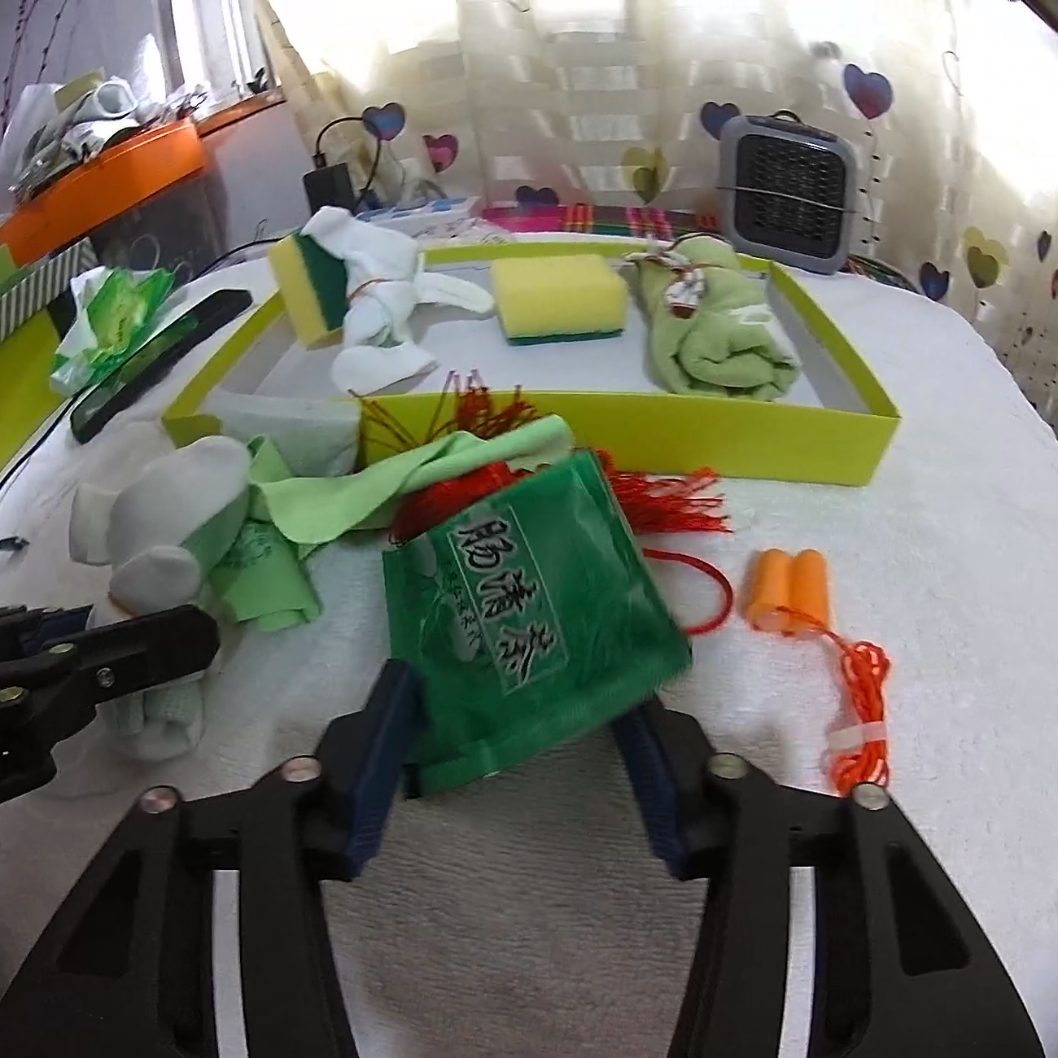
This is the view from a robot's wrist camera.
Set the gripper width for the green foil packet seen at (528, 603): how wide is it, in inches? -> 2.2 in.
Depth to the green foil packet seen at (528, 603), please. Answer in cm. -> 10.5 cm.
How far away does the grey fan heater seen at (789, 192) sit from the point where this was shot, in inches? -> 10.8 in.
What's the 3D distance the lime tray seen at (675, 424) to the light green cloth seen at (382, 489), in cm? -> 8.7 cm.
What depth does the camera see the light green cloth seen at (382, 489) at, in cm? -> 13.1 cm.
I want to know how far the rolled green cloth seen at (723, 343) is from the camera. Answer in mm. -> 153 mm.
